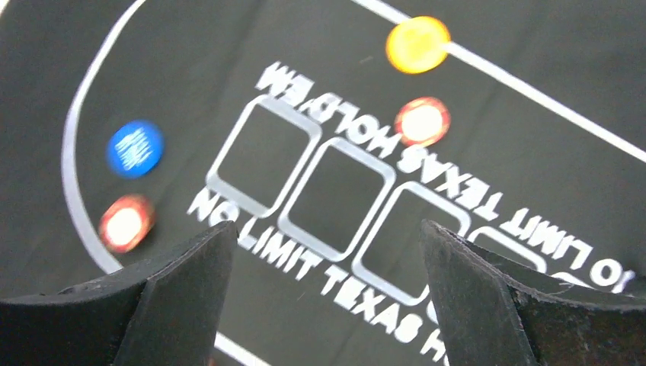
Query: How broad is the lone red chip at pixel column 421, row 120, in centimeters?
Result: ~4.9 centimeters.
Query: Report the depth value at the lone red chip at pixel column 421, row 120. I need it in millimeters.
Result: ~288 millimeters.
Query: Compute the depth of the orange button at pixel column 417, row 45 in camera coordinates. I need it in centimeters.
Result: ~29.8 centimeters.
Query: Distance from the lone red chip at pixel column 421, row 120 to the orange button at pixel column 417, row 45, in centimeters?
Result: ~7.1 centimeters.
